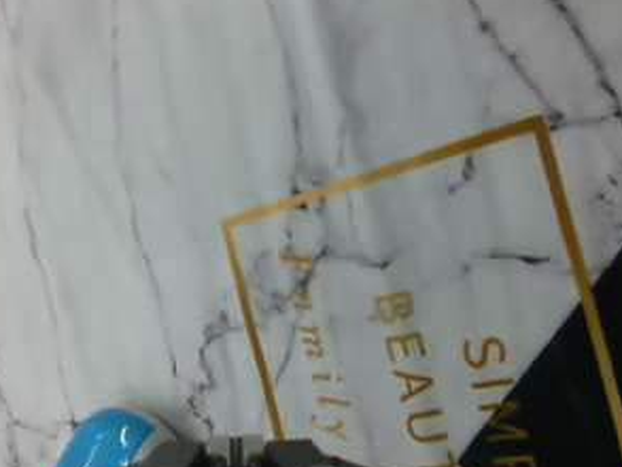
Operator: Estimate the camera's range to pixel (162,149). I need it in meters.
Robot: 0.489 m
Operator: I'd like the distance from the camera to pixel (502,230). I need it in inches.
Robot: 15.6 in
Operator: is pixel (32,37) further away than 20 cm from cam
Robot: yep
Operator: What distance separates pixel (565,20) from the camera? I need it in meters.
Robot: 0.363 m
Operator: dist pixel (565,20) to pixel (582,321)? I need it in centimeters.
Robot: 11.7 cm
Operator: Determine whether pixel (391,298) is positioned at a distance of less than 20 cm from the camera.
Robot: nope
